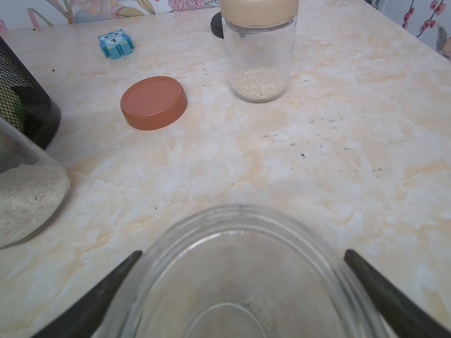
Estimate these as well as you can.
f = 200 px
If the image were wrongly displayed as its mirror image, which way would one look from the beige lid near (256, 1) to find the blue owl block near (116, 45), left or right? right
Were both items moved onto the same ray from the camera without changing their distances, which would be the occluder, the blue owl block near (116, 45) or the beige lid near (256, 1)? the beige lid
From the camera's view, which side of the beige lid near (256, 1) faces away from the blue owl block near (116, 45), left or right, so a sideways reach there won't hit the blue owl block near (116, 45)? right
